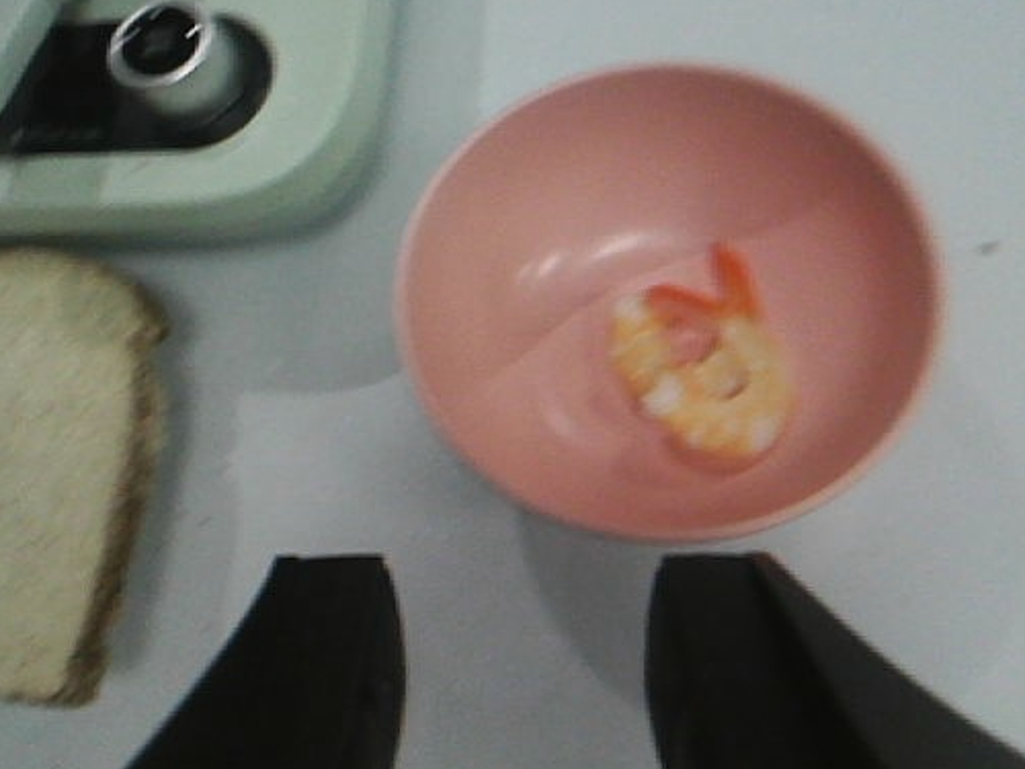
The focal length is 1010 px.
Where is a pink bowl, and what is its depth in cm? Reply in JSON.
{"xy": [595, 193], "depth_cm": 30.4}
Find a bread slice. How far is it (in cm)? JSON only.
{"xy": [11, 415], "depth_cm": 31.3}
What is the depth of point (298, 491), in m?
0.32
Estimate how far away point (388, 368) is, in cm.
32.5
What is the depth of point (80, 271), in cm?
32.0
